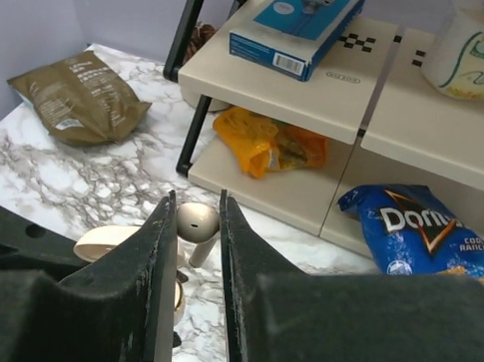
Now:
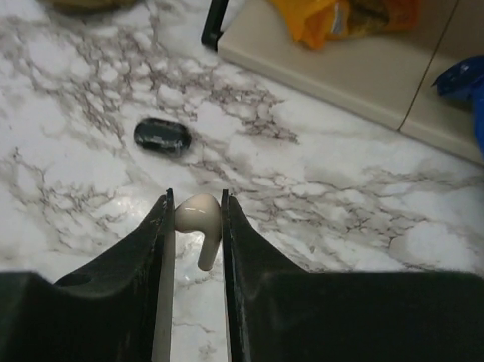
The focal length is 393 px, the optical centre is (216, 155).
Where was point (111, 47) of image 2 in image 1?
[106, 171]
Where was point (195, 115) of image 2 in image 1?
hidden
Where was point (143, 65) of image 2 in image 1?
[131, 186]
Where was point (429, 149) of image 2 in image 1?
[340, 249]
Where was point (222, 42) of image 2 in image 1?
[191, 171]
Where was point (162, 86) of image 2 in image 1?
[145, 202]
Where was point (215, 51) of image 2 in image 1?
[186, 177]
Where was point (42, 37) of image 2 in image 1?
[51, 162]
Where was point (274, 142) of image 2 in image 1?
hidden
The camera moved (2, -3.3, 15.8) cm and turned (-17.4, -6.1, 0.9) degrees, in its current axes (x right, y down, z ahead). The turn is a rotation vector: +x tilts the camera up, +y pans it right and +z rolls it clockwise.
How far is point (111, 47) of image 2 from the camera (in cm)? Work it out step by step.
Same point in image 1: (106, 171)
Lens distortion: small
Corrected for the turn = (106, 171) rotated by (17.4, 6.1, -0.9) degrees = (147, 52)
Shift in x = 147 − 111 = 36 px
Pixels from centre = 147 − 216 = -69 px
Depth = (focal length × move right − pixels from centre × move ahead) ÷ shift = (393 × 2 − (-69) × 15.8) ÷ 36 = (786 − (-1090.2)) ÷ 36 = 1876.2 ÷ 36 = 52.1 cm
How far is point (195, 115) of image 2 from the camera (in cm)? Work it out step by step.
Same point in image 1: hidden, so can't triangulate
Estimated depth ≈ 46.8 cm
